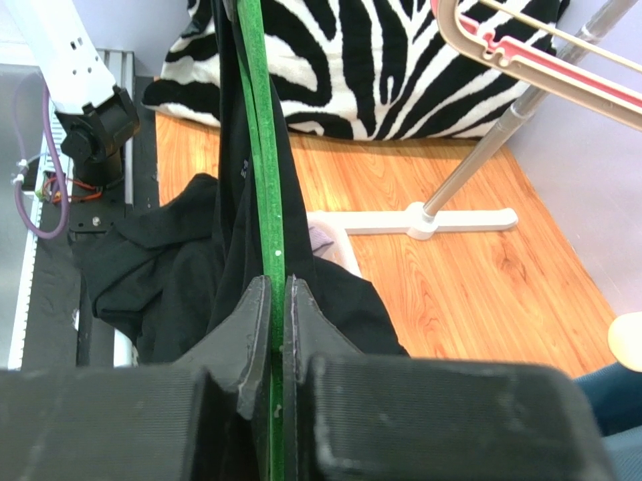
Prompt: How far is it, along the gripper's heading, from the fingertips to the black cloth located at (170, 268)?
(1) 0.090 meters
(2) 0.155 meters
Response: (2)

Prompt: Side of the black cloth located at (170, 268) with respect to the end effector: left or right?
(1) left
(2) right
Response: (1)

